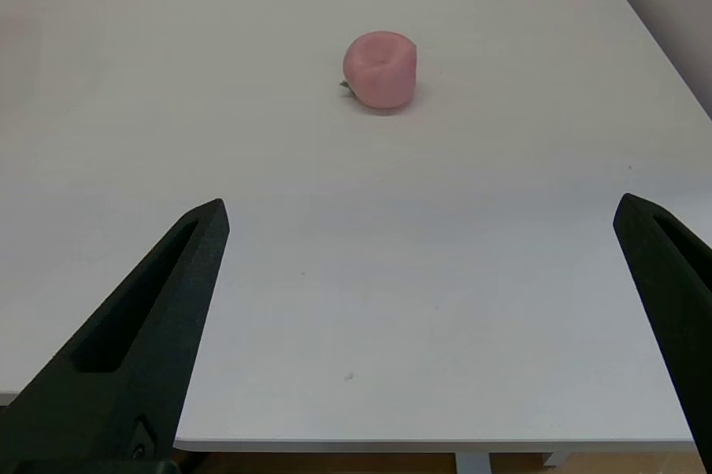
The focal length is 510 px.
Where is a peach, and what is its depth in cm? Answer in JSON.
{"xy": [381, 57], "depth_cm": 41.6}
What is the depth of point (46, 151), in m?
0.397
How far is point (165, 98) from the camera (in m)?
0.445
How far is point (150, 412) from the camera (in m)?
0.079
